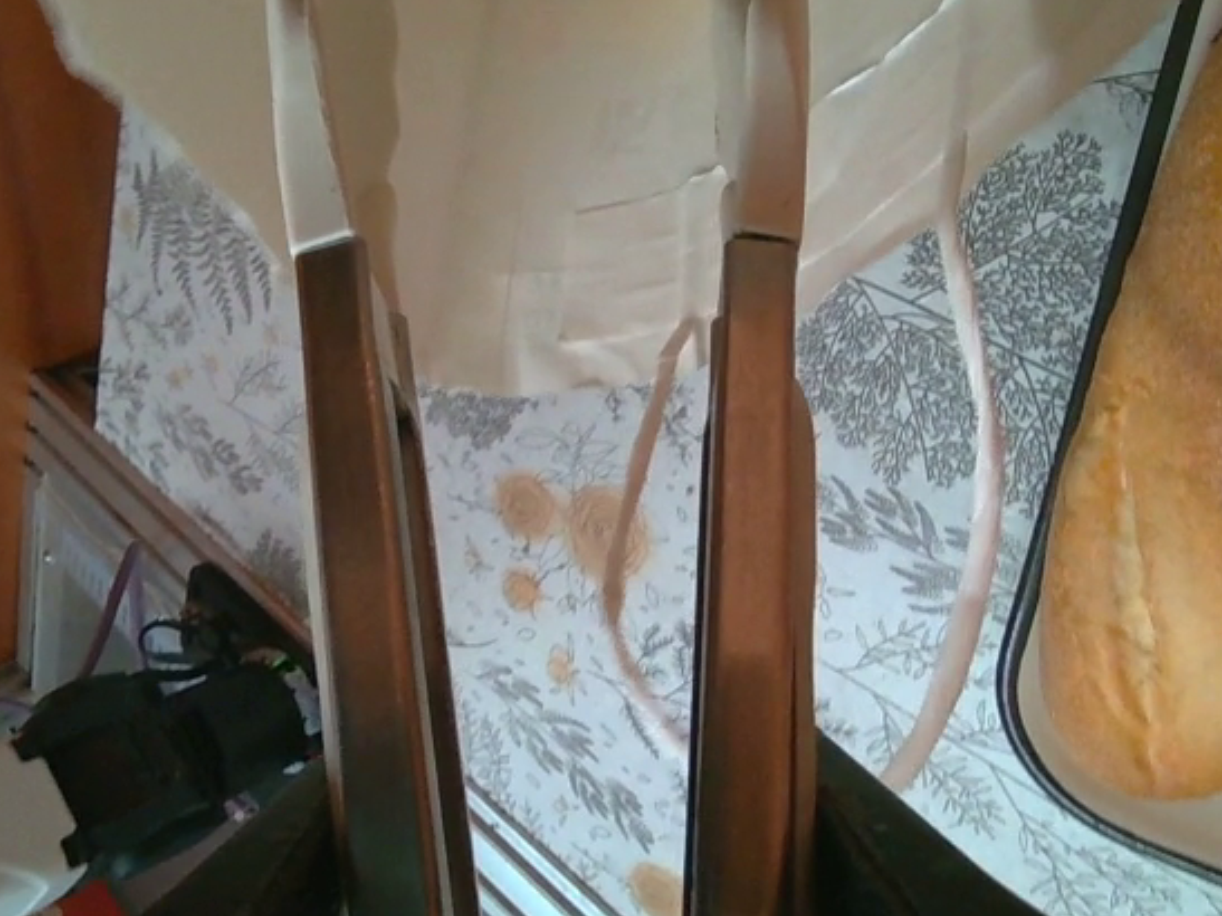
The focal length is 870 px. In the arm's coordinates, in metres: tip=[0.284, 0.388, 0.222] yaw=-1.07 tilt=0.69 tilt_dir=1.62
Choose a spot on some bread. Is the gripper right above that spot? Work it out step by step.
Bread: pixel (1158, 559)
Going straight down, the gripper lands at: (575, 768)
Error right in the picture ≈ 0.045 m
Error up in the picture ≈ -0.007 m (measured in the arm's xy plane; from this camera angle, the point appears above the landing spot)
Picture right, in the arm's axes = (cos(yaw), sin(yaw)) = (cos(-1.07), sin(-1.07)) = (0.480, -0.877)
Picture up, in the arm's axes = (-sin(yaw), cos(yaw)) = (0.877, 0.480)
Move = error right · picture right + error up · picture up = 0.045 · (0.480, -0.877) + (-0.007) · (0.877, 0.480) = (0.015, -0.043) m
Goal = tip + move = (0.284, 0.388) + (0.015, -0.043) = (0.299, 0.345) m
Distance to move = √(0.015² + (-0.043)²) = 0.046 m
Lined up (within 0.02 m)? 0.046 ≥ 0.02, so no
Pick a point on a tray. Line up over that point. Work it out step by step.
Tray: pixel (1211, 836)
Going straight down, the gripper lands at: (575, 768)
Error right in the picture ≈ 0.063 m
Error up in the picture ≈ -0.093 m
Picture right, in the arm's axes = (cos(yaw), sin(yaw)) = (cos(-1.07), sin(-1.07)) = (0.480, -0.877)
Picture up, in the arm's axes = (-sin(yaw), cos(yaw)) = (0.877, 0.480)
Move = error right · picture right + error up · picture up = 0.063 · (0.480, -0.877) + (-0.093) · (0.877, 0.480) = (-0.051, -0.100) m
Goal = tip + move = (0.284, 0.388) + (-0.051, -0.100) = (0.233, 0.288) m
Distance to move = √((-0.051)² + (-0.100)²) = 0.112 m
Lined up before moving (within 0.02 m)? 0.112 ≥ 0.02, so no
